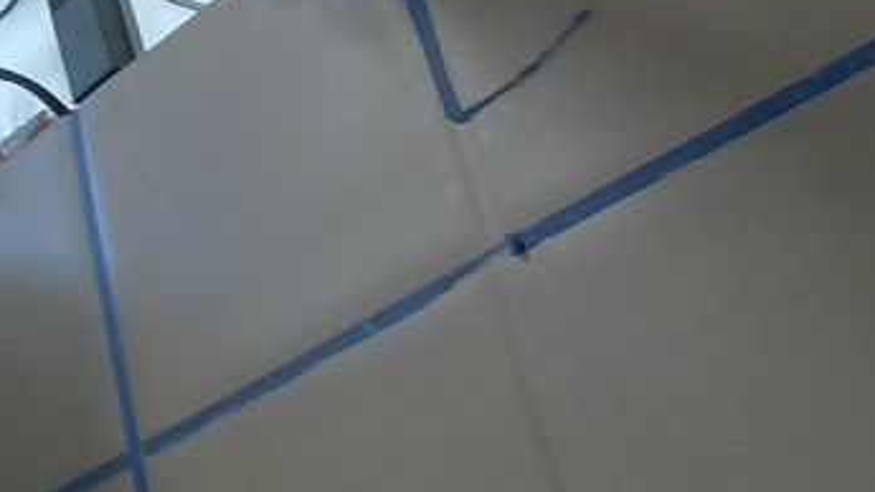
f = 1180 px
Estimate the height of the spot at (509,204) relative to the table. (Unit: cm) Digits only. 0.0
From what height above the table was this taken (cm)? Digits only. 46.2
